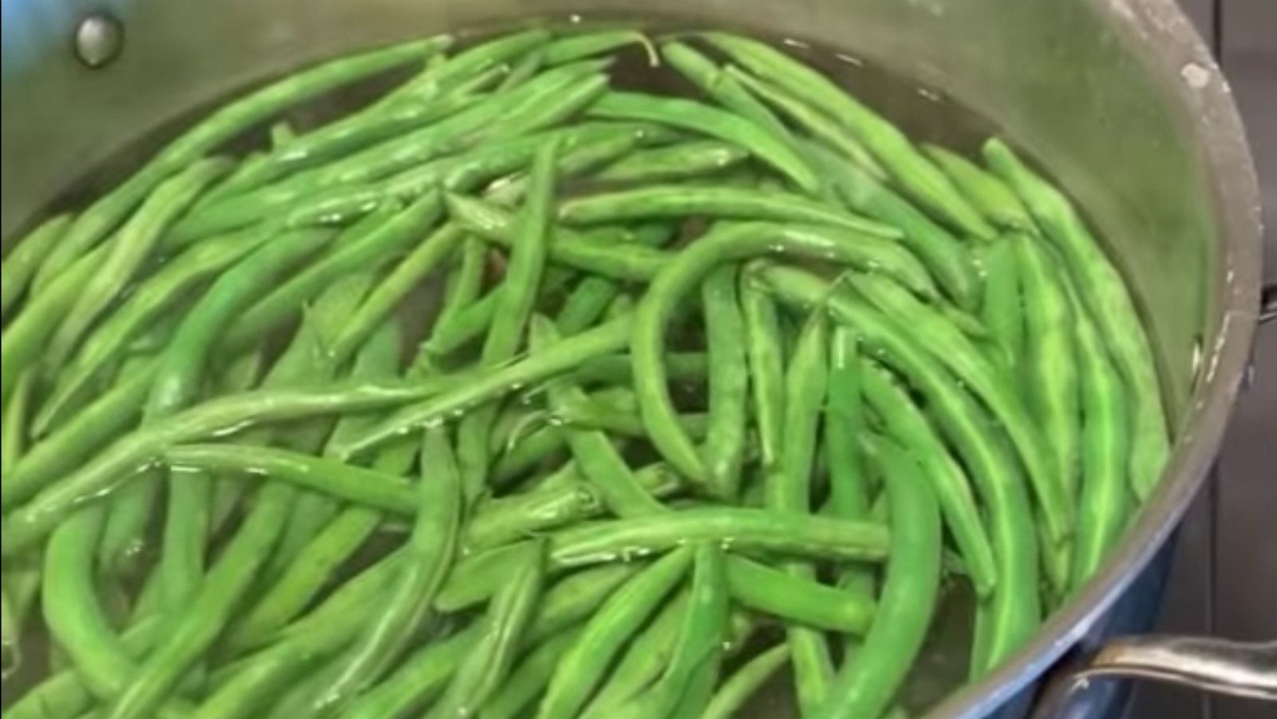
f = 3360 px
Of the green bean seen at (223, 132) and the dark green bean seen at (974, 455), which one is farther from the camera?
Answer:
the green bean
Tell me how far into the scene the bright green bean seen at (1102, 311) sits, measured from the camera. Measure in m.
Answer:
0.860 m
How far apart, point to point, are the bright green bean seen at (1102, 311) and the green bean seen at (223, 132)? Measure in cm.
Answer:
26.4 cm
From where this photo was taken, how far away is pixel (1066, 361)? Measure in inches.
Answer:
33.3 in
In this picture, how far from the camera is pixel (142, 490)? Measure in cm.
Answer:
86.0 cm
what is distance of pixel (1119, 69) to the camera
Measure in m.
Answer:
0.853 m
